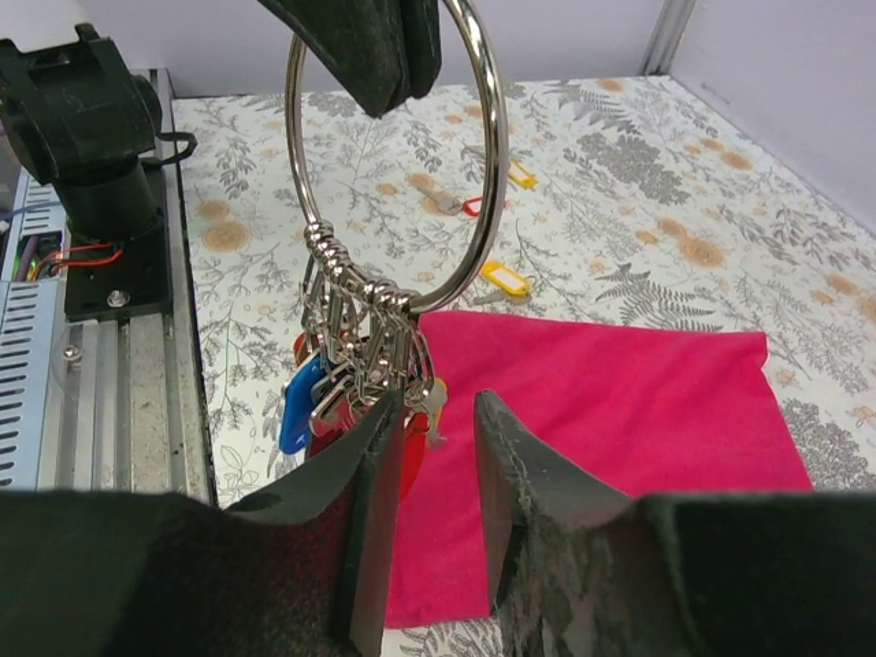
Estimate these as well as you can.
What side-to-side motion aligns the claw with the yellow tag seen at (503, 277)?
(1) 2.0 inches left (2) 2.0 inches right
(2)
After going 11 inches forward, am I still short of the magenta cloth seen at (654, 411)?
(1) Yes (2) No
(2)
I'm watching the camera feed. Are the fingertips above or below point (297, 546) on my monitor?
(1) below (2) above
(2)
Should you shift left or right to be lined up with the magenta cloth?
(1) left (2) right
(2)
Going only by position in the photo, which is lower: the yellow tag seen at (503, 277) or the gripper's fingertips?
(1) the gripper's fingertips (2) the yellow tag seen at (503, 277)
(1)
